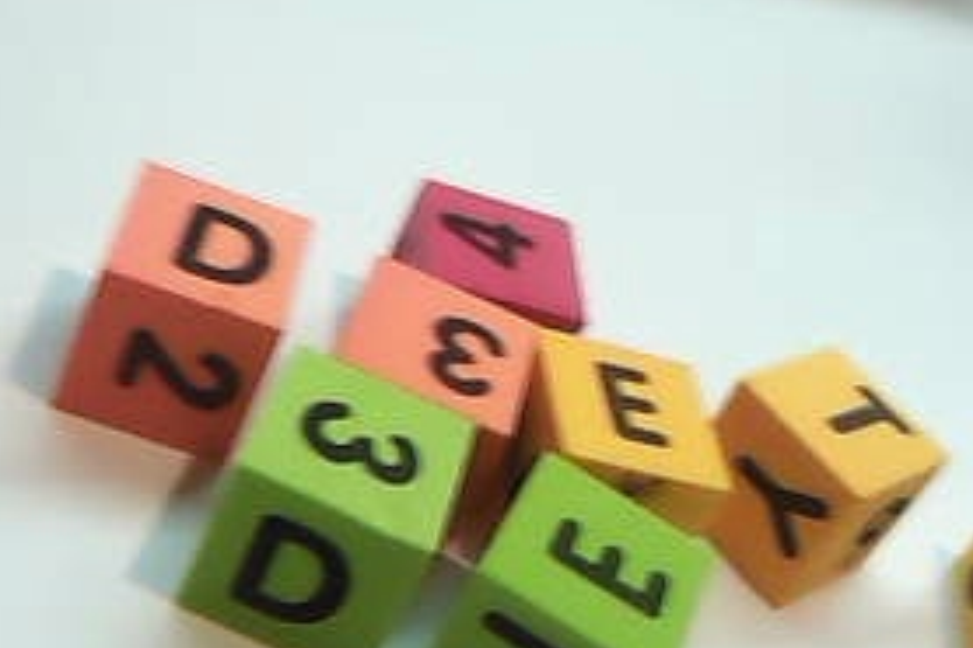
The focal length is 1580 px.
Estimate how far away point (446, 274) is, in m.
0.451
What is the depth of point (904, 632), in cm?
48.5
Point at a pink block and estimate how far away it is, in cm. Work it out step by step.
Location: (509, 253)
Edge pixels: (410, 210), (580, 284)
Apparent span = √((580 − 410)² + (284 − 210)²) = 185 px
Actual span ≈ 5.5 cm
Depth = focal length × actual span ÷ apparent span = 1580 × 5.5 ÷ 185 = 47.0 cm
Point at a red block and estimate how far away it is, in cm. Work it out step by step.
Location: (190, 306)
Edge pixels: (141, 435), (230, 195)
Apparent span = √((230 − 141)² + (435 − 195)²) = 256 px
Actual span ≈ 6.8 cm
Depth = focal length × actual span ÷ apparent span = 1580 × 6.8 ÷ 256 = 42.0 cm
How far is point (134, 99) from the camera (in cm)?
55.1
